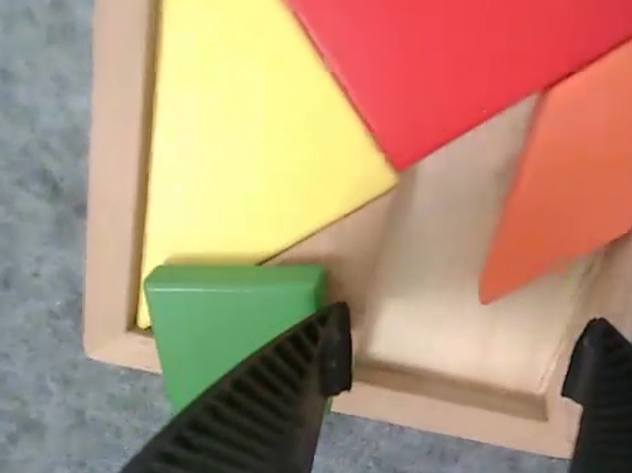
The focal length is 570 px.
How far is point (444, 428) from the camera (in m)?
0.138
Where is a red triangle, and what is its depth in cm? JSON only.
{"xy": [461, 19], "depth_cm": 10.4}
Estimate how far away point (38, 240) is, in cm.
13.1
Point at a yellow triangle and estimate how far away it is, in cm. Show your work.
Pixel: (252, 145)
Edges: (152, 126), (373, 143)
Size in pixels = √((373 − 152)² + (143 − 126)²) = 222 px
True size ≈ 4.4 cm
Depth = focal length × true size ÷ size in pixels = 570 × 4.4 ÷ 222 = 11.3 cm
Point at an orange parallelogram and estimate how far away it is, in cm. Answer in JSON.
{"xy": [599, 145], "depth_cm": 11.2}
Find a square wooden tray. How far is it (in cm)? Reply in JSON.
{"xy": [117, 183], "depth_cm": 11.6}
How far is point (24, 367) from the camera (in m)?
0.144
